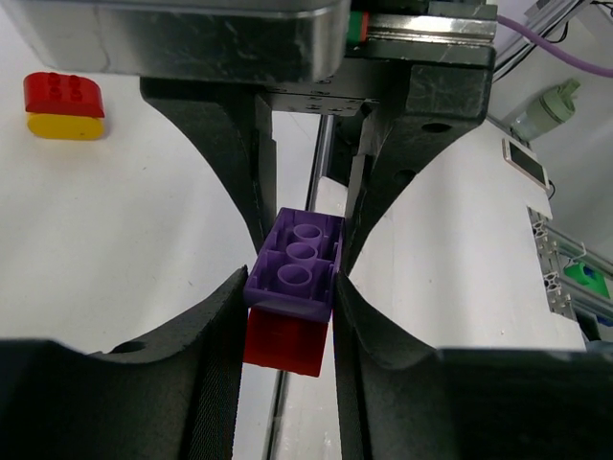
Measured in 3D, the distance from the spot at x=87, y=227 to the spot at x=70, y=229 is 0.014 m.
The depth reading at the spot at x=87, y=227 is 0.350 m.
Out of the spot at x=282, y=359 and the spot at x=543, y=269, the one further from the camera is the spot at x=543, y=269.
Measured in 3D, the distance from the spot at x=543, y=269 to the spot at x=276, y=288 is 0.785 m.
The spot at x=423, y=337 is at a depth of 0.517 m.
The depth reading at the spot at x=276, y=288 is 0.136 m.
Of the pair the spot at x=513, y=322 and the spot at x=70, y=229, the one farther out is the spot at x=513, y=322.
